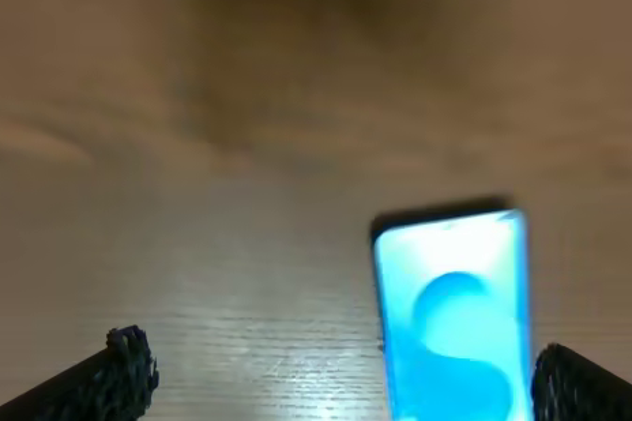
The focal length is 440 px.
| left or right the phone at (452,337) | Right. |
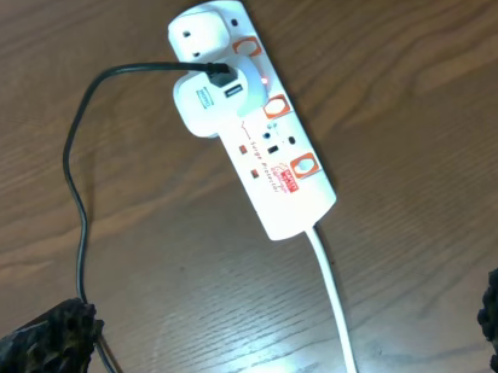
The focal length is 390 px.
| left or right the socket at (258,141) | Left. |
